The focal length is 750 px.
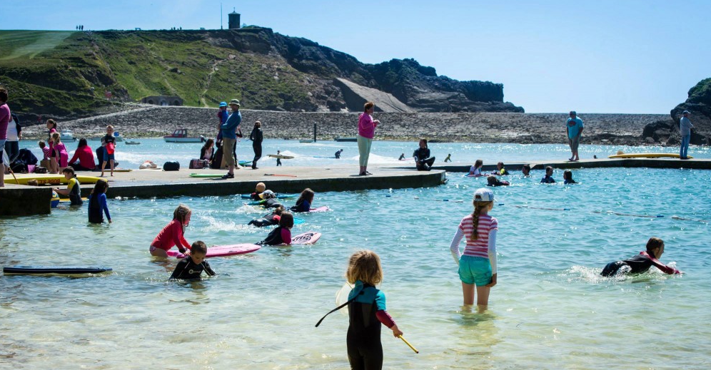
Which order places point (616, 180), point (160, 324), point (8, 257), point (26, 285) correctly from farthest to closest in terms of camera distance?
1. point (616, 180)
2. point (8, 257)
3. point (26, 285)
4. point (160, 324)

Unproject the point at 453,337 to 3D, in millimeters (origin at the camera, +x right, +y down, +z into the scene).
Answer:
(1018, 1584, 7736)

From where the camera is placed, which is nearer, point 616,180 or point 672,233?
point 672,233

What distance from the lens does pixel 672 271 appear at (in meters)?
10.7

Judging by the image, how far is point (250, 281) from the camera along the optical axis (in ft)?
33.3

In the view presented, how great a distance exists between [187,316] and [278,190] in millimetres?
11689

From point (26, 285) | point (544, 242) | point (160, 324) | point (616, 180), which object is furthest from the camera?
point (616, 180)

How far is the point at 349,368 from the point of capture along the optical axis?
6.61 meters

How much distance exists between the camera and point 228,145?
1966cm

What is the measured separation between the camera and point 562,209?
18.8 metres

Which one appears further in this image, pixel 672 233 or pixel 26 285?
pixel 672 233

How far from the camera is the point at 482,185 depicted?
25.7 meters

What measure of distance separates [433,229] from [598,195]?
921cm

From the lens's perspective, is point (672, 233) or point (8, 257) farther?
point (672, 233)

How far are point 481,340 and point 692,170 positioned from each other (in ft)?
87.9

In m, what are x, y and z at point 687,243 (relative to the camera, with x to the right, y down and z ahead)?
(6.17, 1.09, 13.88)

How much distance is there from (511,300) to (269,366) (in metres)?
3.86

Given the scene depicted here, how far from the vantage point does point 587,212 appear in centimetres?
1832

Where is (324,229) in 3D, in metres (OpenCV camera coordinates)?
(-0.61, 0.89, 14.77)

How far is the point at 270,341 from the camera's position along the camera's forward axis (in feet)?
24.5

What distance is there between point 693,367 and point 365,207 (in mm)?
11895

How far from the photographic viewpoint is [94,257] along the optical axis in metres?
11.4

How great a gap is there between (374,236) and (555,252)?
3.40m
